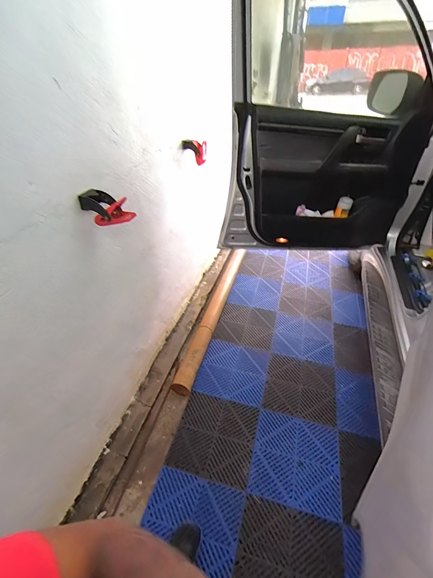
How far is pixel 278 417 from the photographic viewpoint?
1.480 metres

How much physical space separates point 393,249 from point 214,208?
1.279 metres

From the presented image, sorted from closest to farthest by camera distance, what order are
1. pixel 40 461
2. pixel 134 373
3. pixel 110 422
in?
pixel 40 461
pixel 110 422
pixel 134 373

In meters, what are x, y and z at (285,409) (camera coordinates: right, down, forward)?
(0.374, 0.652, 1.518)

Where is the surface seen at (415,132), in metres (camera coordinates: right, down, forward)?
(0.979, -0.767, 1.381)

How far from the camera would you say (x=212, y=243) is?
8.311 feet

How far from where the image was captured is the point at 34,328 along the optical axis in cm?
91.0

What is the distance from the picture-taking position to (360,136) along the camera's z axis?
133.7 cm

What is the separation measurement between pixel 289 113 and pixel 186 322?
4.457 feet

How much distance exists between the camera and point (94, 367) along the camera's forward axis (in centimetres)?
122.9

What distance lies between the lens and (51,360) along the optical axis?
100.5 cm

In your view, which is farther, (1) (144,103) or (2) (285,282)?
(2) (285,282)

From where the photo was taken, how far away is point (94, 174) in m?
1.095

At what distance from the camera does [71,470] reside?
1.152m

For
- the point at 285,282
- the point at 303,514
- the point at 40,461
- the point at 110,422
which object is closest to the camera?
the point at 40,461

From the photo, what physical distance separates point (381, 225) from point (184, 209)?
1.323m

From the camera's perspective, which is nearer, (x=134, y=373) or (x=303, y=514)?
(x=303, y=514)

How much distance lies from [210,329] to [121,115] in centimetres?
127.0

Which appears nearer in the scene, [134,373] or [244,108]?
[244,108]

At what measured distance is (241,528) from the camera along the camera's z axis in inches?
44.15

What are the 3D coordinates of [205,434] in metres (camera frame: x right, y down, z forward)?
(-0.053, 0.733, 1.412)

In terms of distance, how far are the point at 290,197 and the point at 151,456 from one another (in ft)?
4.883

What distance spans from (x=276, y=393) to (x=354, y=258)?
4.869 ft
